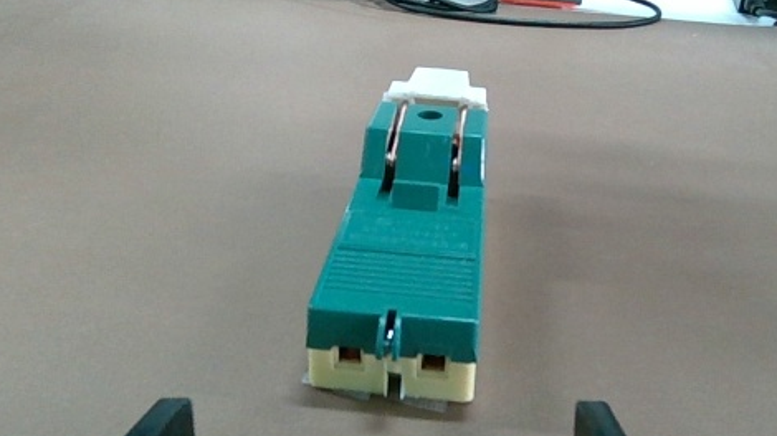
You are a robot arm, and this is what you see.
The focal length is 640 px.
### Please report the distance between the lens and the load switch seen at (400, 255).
18.0cm from the camera.

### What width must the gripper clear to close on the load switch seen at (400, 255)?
4.3cm, roughly.

